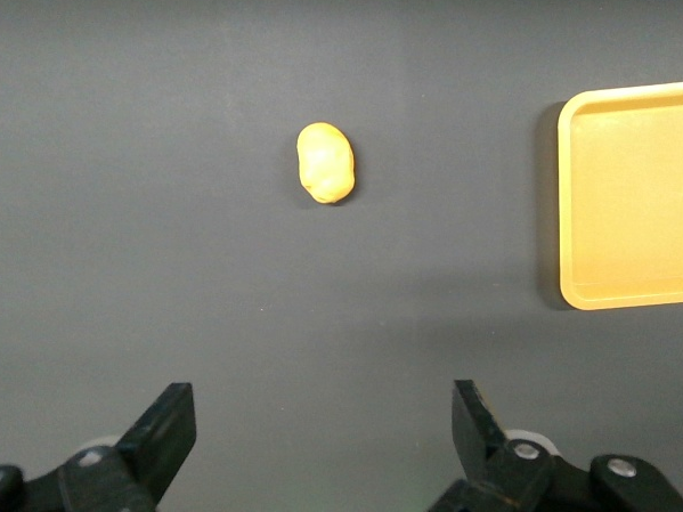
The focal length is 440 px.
- fingertips to the lumpy yellow potato at column 324, row 149: 14.8 inches
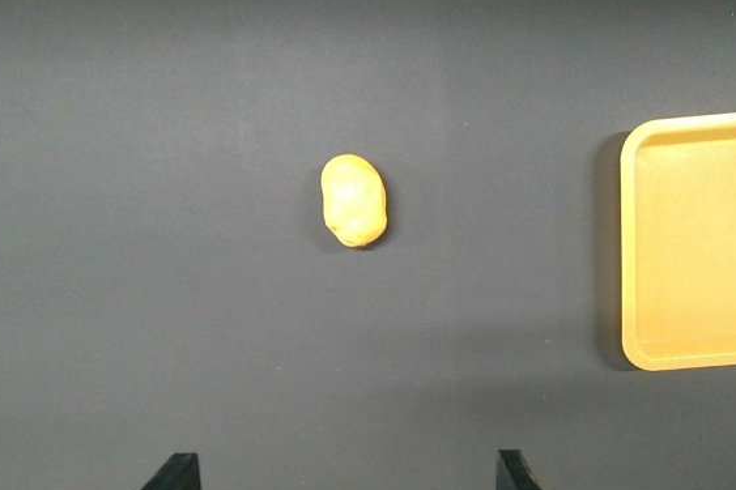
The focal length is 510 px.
- fingertips to the lumpy yellow potato at column 349, row 182: 14.8 inches
